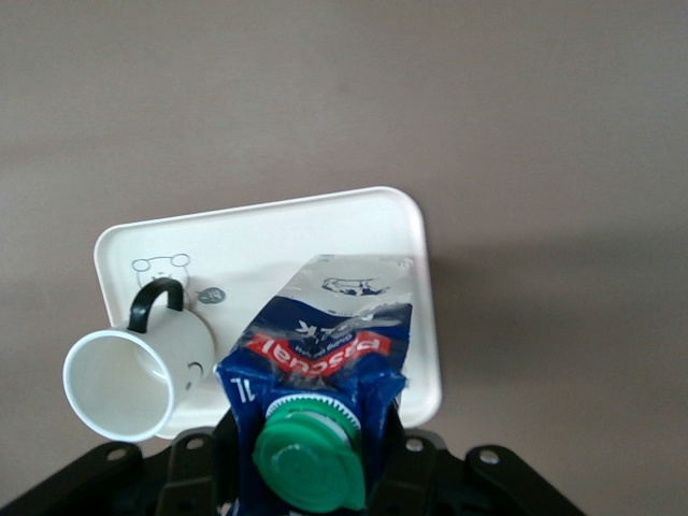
Prompt: Of the surface at <74, 251> and the green cap at <310, 459>, which lies nearer to the camera?
Response: green cap at <310, 459>

Prompt: How far from the camera would you say the surface at <361, 304> is, in centimeters?
Response: 19.7

Prompt: Which has the lower depth value, the surface at <85, 402> or the surface at <287, 391>?
Response: surface at <287, 391>

Prompt: How far away from the viewer does the milk at <323, 377> sit, in centimeters?
Response: 13.0

Prompt: Can you tell how far the surface at <36, 262> is from the camera, in centimeters?
Response: 40.5

Prompt: Camera distance of the surface at <415, 270>, in centimeters?
Response: 35.3

Prompt: The surface at <415, 270> to the green cap at <310, 459>, how far, in centimeters?
Response: 25.4

Prompt: How far is the milk at <323, 377> located from the surface at <74, 251>, in centimeters?
Response: 37.2

